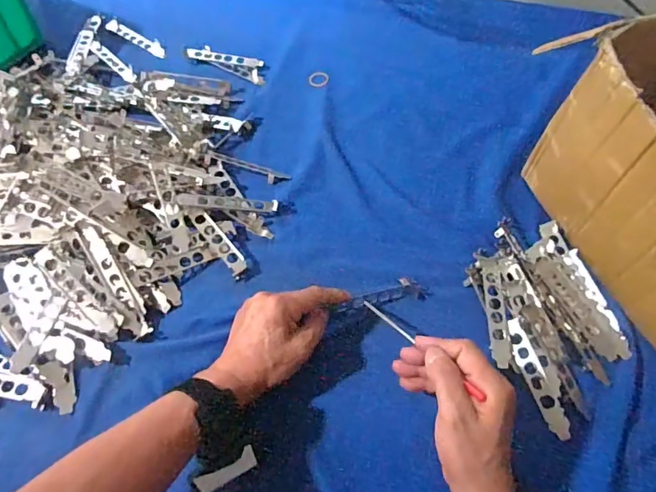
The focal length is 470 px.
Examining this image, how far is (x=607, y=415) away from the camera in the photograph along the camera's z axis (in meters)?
0.456

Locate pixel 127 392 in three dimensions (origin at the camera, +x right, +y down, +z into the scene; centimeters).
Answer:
(-19.6, 14.3, 45.2)

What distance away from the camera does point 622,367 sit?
476mm

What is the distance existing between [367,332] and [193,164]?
0.310 meters

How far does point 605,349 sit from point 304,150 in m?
0.427

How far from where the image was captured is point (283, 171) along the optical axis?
614 mm

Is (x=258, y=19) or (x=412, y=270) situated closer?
(x=412, y=270)

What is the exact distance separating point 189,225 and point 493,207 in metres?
0.371

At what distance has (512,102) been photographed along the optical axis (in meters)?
0.679

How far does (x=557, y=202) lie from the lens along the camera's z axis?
1.809 feet

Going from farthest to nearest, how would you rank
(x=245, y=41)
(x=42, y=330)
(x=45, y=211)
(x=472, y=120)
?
(x=245, y=41)
(x=472, y=120)
(x=45, y=211)
(x=42, y=330)

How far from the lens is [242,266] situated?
52.1cm

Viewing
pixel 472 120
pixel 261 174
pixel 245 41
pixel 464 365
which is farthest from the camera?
pixel 245 41

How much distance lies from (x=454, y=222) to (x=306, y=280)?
7.69 inches

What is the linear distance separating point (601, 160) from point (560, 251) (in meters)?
0.121

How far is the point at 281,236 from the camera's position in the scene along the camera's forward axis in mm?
561

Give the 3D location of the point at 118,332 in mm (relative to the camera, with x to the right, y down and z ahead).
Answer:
(-216, 89, 476)

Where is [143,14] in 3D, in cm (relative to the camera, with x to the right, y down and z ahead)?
(-31.7, -39.9, 80.7)

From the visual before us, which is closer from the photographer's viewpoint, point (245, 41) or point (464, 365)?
point (464, 365)

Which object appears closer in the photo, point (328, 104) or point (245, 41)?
point (328, 104)

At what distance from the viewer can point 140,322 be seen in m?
0.488

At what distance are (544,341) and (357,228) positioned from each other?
0.237m

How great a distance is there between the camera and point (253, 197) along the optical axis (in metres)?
0.589
